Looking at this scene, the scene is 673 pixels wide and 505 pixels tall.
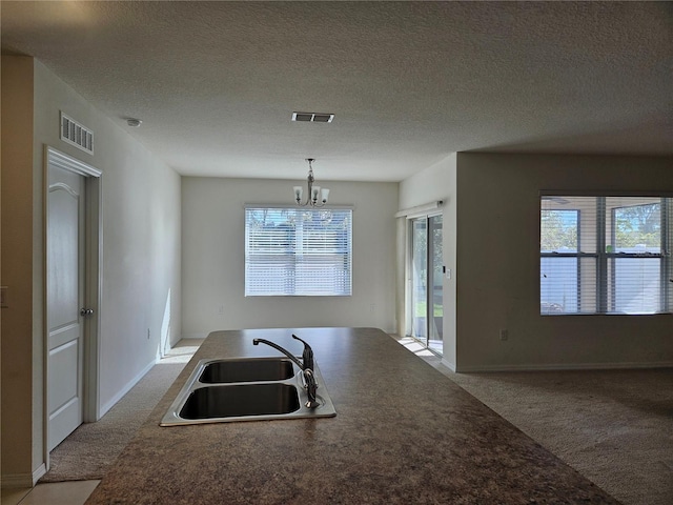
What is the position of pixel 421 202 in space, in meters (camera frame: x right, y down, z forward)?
(1.13, -0.67, 5.94)

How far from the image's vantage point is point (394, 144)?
4.43m

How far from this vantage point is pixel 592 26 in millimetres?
2074

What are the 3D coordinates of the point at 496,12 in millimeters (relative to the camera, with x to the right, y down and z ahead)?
(696, -1043, 1936)

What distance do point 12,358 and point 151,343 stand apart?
2.58 metres

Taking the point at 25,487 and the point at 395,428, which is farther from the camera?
the point at 25,487

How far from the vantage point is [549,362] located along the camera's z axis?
495cm

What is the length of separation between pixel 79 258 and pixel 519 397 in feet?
12.6

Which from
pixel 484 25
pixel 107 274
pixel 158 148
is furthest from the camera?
pixel 158 148

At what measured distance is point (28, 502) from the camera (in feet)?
7.56

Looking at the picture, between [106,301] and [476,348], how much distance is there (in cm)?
366

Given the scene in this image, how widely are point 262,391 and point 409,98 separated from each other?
7.27 ft

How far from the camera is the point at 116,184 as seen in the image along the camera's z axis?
3.80m

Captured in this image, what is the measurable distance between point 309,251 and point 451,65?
4.53 m

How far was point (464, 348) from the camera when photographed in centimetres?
482

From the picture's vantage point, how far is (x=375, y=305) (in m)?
6.89

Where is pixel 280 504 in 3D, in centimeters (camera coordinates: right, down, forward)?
(-12, 53, 94)

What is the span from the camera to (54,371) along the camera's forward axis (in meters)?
2.90

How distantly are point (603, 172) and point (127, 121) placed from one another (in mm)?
4907

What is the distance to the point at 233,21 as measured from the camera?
2.01m

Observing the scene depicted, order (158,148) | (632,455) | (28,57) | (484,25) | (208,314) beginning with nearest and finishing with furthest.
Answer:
(484,25) < (28,57) < (632,455) < (158,148) < (208,314)

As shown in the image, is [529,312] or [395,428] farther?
[529,312]

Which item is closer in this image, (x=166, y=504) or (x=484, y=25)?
(x=166, y=504)
